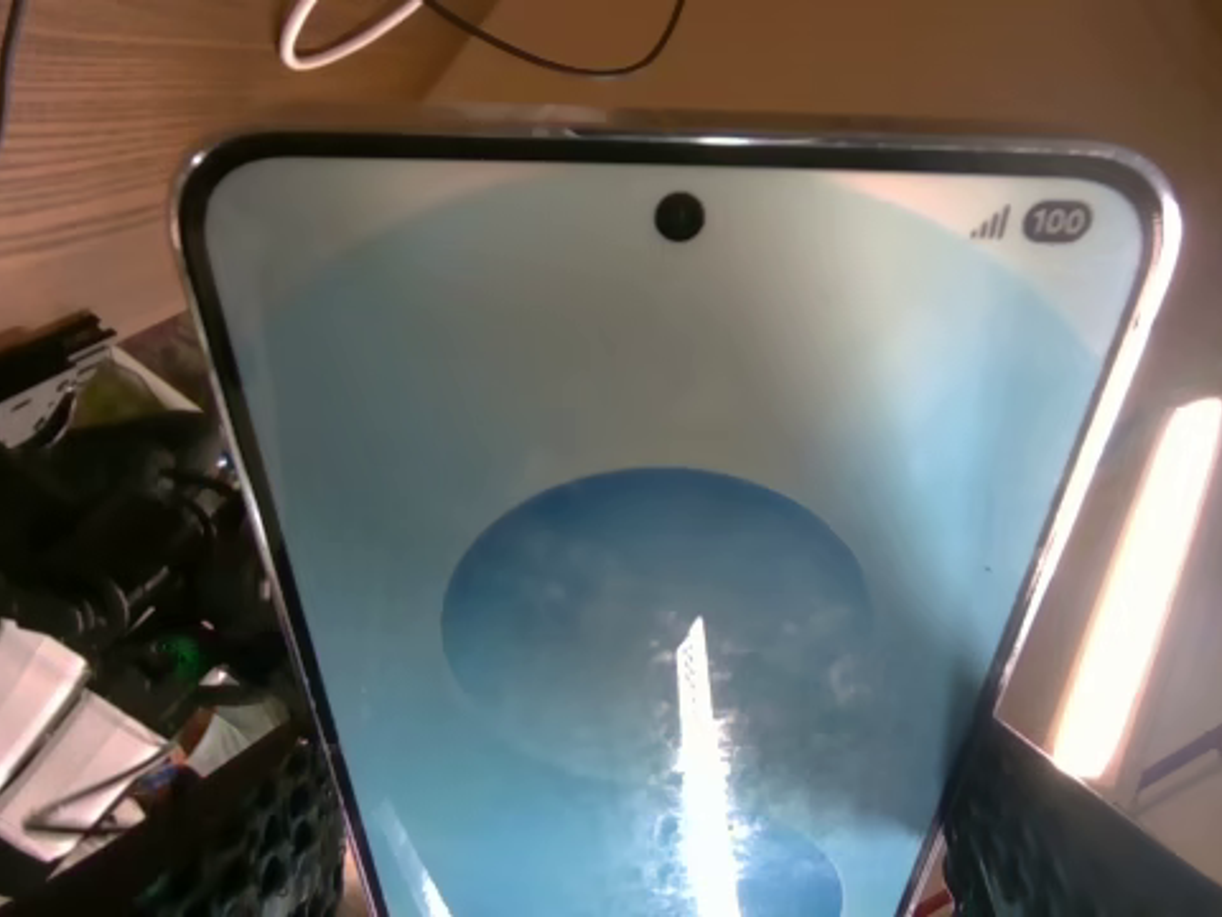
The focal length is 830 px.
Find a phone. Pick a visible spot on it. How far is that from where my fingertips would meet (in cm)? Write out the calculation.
Where the fingertips would meet: pixel (640, 753), depth: about 9.5 cm
Phone: pixel (673, 390), depth: about 6.9 cm
Ahead = object depth - fingertip depth = 6.9 - 9.5 = -2.6 cm
Right of the fingertips: about 0.3 cm
Down from the fingertips: about -4.0 cm
Straight-line distance = sqrt(ahead^2 + right^2 + down^2) = sqrt((-2.6)^2 + 0.3^2 + (-4.0)^2) = 4.8 cm
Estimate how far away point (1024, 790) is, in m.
0.073
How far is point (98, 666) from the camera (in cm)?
43.1
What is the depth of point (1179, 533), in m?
1.648
